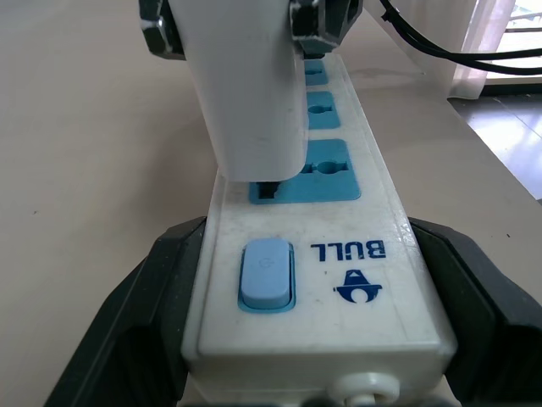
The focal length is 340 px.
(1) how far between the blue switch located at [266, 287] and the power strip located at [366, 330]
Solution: I get 2.2 cm.
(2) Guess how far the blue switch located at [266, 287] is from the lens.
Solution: About 7.1 cm from the camera.
